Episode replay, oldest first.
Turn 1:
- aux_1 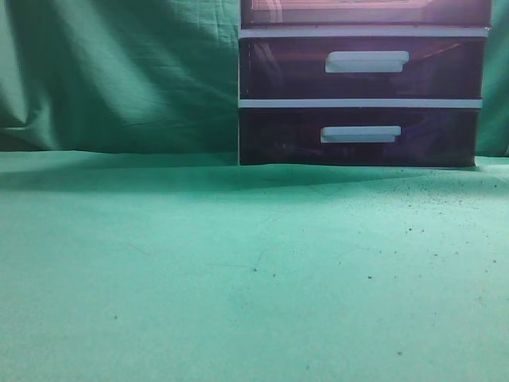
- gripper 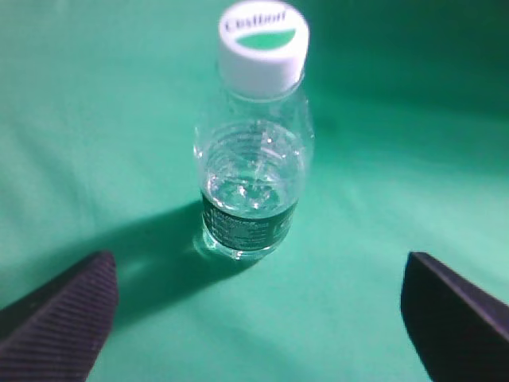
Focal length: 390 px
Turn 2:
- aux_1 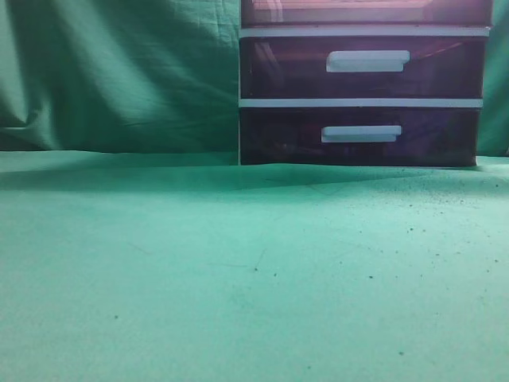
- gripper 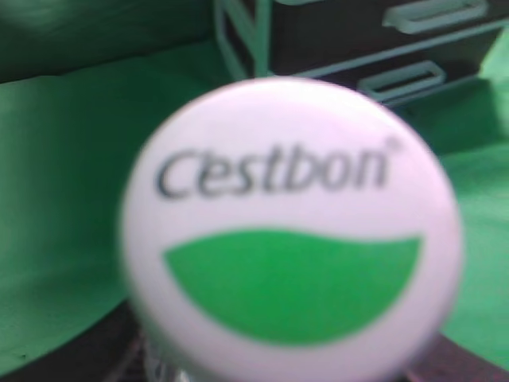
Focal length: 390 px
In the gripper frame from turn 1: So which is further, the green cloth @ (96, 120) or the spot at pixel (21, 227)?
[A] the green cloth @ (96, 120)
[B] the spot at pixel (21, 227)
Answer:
A
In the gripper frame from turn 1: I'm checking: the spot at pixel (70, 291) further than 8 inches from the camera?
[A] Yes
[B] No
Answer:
B
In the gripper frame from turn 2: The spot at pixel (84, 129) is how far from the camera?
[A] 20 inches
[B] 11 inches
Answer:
A
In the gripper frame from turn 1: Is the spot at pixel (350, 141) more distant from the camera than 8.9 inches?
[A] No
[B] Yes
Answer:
B
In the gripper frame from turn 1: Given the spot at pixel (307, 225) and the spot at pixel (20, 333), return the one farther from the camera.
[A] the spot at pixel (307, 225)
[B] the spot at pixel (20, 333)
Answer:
A
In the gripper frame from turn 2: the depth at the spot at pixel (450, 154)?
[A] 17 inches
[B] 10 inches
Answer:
A
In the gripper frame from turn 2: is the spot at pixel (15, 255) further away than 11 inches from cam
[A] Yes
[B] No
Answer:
A
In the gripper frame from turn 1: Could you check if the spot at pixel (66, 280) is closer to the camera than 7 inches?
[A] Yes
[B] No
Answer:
A
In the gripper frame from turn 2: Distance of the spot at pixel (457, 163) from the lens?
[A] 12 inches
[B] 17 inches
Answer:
B
